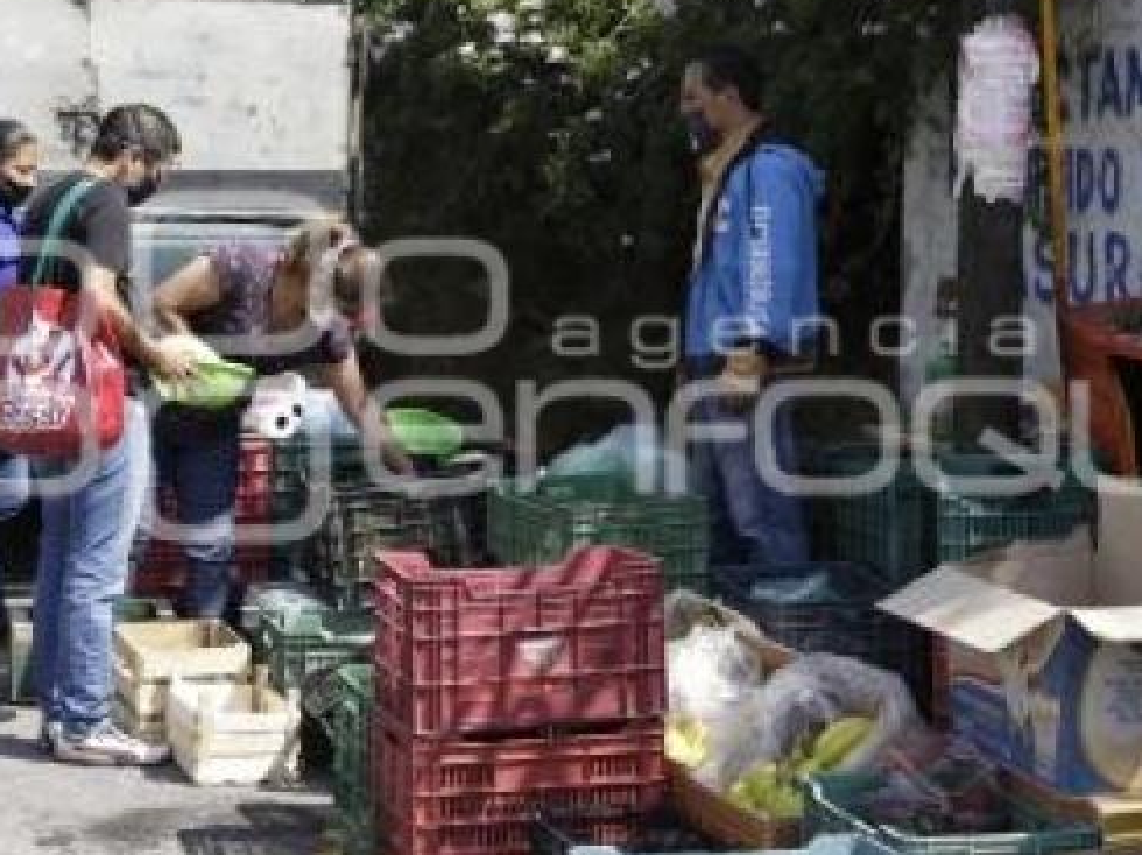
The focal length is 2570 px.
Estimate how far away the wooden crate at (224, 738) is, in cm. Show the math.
Edges: (165, 732), (299, 732)
True span ~ 38.3 cm
Span in pixels = 299 - 165 = 134 px
Distance = focal length * true span / span in pixels = 2570 * 38.3 / 134 = 734.6 cm
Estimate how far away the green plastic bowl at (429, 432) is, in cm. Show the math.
Edges: (385, 427), (464, 433)
True span ~ 27.7 cm
Span in pixels = sqrt((464 - 385)**2 + (433 - 427)**2) = 79 px
Distance = focal length * true span / span in pixels = 2570 * 27.7 / 79 = 901.1 cm
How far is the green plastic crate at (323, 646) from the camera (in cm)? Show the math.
Edges: (261, 653), (371, 653)
True span ~ 32.2 cm
Span in pixels = 371 - 261 = 110 px
Distance = focal length * true span / span in pixels = 2570 * 32.2 / 110 = 752.3 cm
